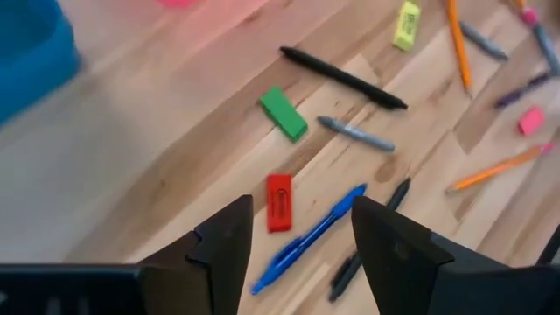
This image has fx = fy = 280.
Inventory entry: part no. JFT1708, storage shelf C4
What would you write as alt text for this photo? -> A robot gripper's view of pens, pencils and small colourful blocks scattered on a wooden surface.
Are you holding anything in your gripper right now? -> No, my gripper fingers are open and don't appear to be holding anything.
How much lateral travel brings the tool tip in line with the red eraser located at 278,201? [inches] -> left 0.5
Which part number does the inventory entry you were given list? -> JFT1708
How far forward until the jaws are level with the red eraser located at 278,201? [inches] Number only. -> 4.9
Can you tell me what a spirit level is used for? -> A spirit level is used to check whether a surface is perfectly horizontal or vertical.
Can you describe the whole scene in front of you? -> I see a light wooden surface scattered with pens, pencils, crayon-like sticks and small coloured blocks that may be erasers. Part of a blue container is in the upper left corner, and my two black gripper fingers reach in from the bottom. The picture is somewhat blurry, especially towards the edges.
